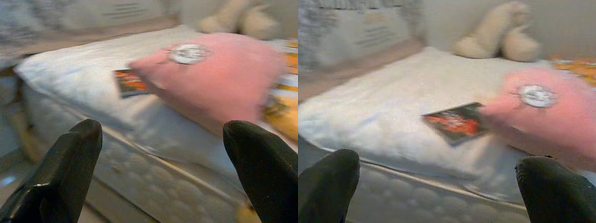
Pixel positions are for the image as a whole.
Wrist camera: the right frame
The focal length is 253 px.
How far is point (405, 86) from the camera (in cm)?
88.9
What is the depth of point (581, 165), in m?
0.44
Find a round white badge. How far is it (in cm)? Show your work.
Pixel: (535, 95)
Opposite edges: (519, 96), (553, 96)
Size in pixels = 553 - 519 = 34 px
True size ≈ 6.4 cm
Depth = focal length · true size / size in pixels = 253 · 6.4 / 34 = 47.6 cm
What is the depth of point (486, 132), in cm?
60.0
